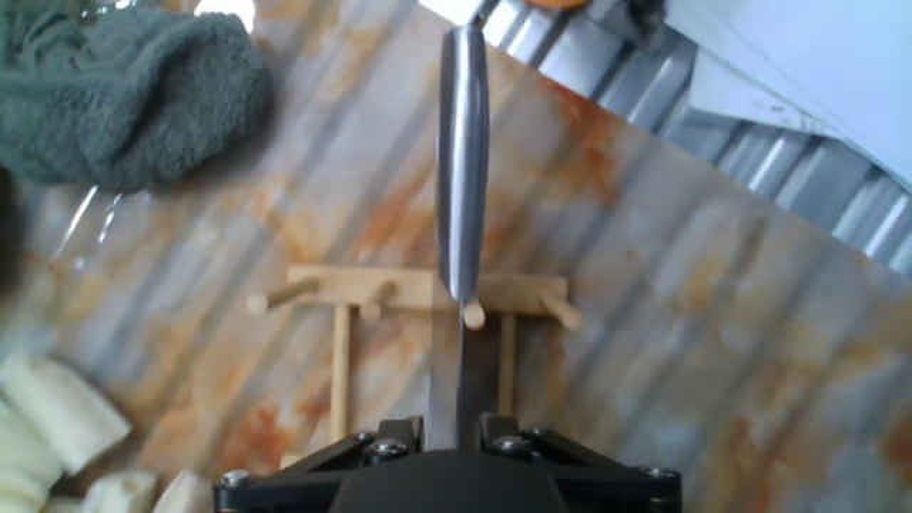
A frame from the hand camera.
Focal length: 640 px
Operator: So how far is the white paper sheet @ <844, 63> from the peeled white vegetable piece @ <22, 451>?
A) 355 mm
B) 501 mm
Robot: B
